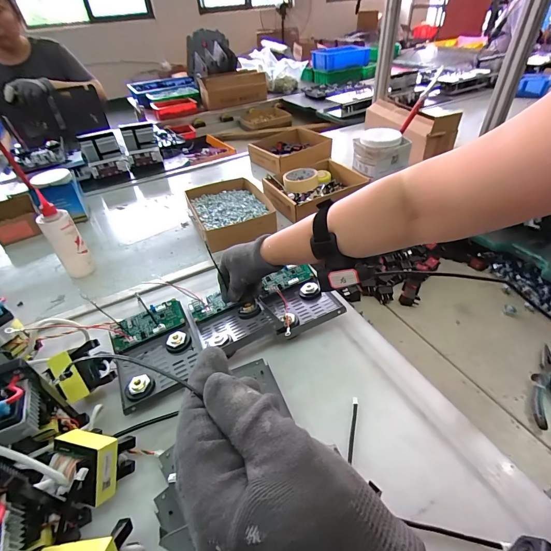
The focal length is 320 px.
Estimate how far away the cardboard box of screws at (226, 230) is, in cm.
77.0
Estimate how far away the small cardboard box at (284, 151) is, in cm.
104.3
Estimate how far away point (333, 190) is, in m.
0.802
